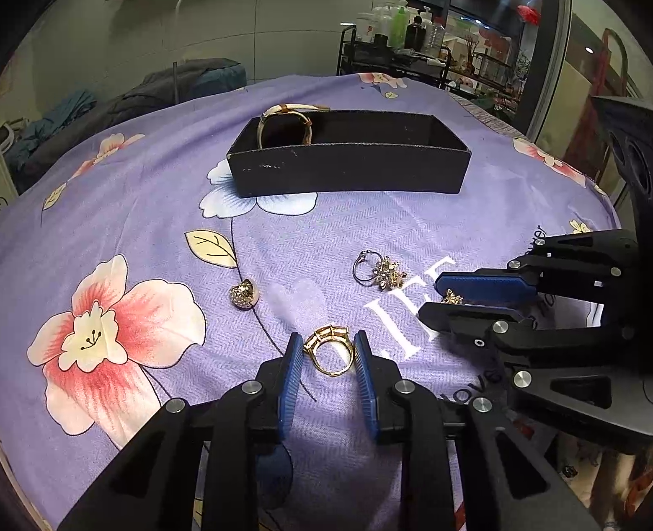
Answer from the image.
The depth of the spot at pixel x=299, y=125 is 9.0 inches.
Weighing the spot at pixel x=174, y=183 against the spot at pixel x=363, y=71 for camera distance, the nearer is the spot at pixel x=174, y=183.
Relative to the camera, the spot at pixel x=252, y=404 sits at a depth of 2.6 inches.
The real-world distance between the spot at pixel x=252, y=404 and the spot at pixel x=320, y=403 is approximately 1.8 inches.
The actual distance between the spot at pixel x=299, y=125 and the spot at pixel x=363, y=71 is close to 28.5 inches.
The range from the camera to the spot at pixel x=320, y=403 is 4.1 inches.
